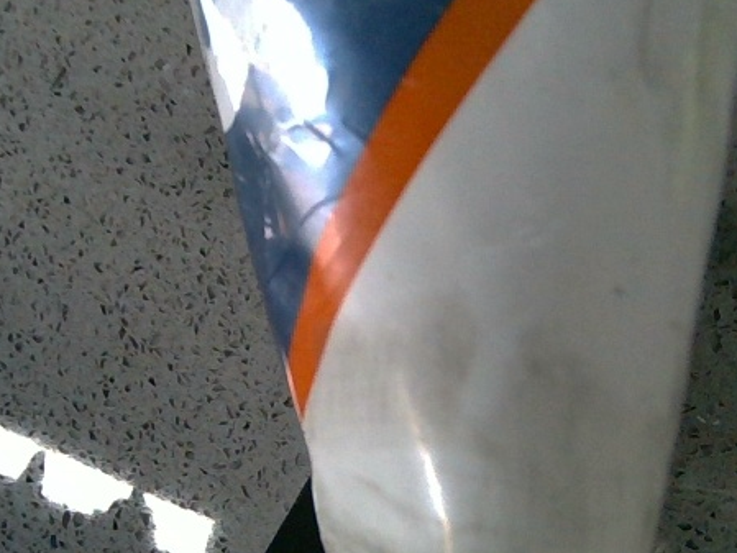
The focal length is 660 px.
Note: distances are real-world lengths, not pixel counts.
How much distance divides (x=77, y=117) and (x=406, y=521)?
0.15 meters

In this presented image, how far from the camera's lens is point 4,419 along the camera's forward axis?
0.17m

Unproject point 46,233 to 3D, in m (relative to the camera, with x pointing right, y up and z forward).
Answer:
(-0.085, 0.011, 0.169)

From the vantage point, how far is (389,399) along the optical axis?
0.198 feet

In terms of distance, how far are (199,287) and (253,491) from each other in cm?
5.0

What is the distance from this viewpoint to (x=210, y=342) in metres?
0.15

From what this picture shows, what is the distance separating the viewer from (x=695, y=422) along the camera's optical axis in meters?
0.13

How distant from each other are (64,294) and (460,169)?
140mm

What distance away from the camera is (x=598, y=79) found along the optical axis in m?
0.06

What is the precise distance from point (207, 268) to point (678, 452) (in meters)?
0.11

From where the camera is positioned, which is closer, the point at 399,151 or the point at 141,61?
the point at 399,151

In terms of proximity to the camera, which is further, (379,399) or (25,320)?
(25,320)

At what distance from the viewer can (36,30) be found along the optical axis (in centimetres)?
17.1

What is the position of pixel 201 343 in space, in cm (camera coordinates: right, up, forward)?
(-4.0, -1.6, 15.6)

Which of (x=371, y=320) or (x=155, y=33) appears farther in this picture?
(x=155, y=33)

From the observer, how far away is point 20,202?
0.562 ft

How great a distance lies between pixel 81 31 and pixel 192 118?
0.04 m

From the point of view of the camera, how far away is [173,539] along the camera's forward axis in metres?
0.16

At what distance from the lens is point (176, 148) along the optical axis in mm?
159

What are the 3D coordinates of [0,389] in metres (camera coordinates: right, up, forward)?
(-0.100, -0.031, 0.171)
